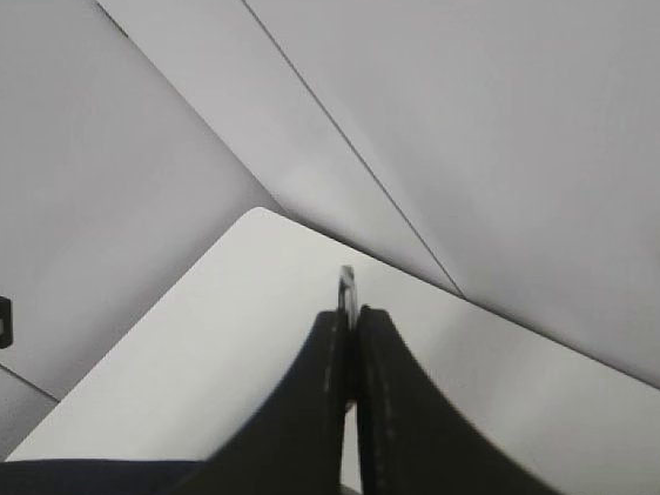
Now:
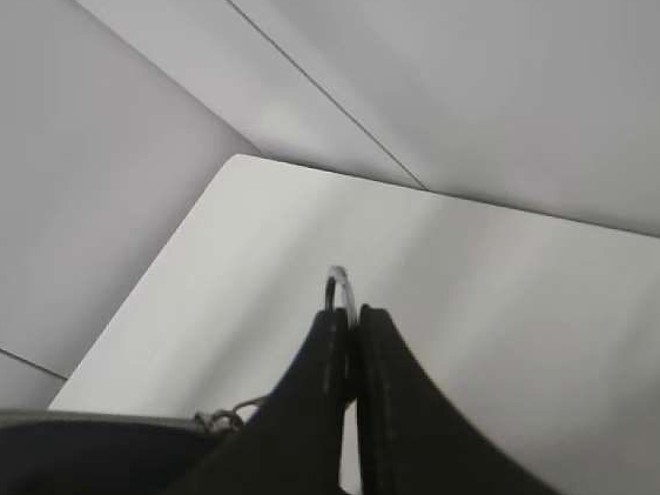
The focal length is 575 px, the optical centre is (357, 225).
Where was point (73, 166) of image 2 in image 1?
[103, 197]
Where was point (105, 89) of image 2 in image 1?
[146, 131]
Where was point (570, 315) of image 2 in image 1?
[595, 446]
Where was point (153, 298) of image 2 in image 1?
[166, 337]
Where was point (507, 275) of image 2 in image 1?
[540, 397]
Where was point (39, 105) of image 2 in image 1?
[83, 138]
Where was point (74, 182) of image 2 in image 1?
[101, 213]
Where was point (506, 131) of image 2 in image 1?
[562, 288]
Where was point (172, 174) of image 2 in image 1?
[192, 215]
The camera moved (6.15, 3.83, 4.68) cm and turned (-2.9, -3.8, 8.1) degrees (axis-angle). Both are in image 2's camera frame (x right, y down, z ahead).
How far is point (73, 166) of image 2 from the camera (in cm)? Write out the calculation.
In image 1: (103, 197)
Lens distortion: small
Corrected for the turn = (103, 197) rotated by (2.9, 3.8, -8.1) degrees = (143, 202)
Disparity in x = 143 − 73 = 70 px
Pixels from centre = 143 − 357 = -214 px
Depth = (focal length × move right − pixels from centre × move ahead) / disparity = (575 × 6.15 − (-214) × 4.68) / 70 = (3536.25 − (-1001.52)) / 70 = 4537.77 / 70 = 64.8 cm
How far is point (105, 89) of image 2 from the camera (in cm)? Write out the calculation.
In image 1: (146, 131)
Lens distortion: small
Corrected for the turn = (146, 131) rotated by (2.9, 3.8, -8.1) degrees = (174, 131)
Disparity in x = 174 − 105 = 69 px
Pixels from centre = 174 − 357 = -183 px
Depth = (focal length × move right − pixels from centre × move ahead) / disparity = (575 × 6.15 − (-183) × 4.68) / 69 = (3536.25 − (-856.44)) / 69 = 4392.69 / 69 = 63.7 cm
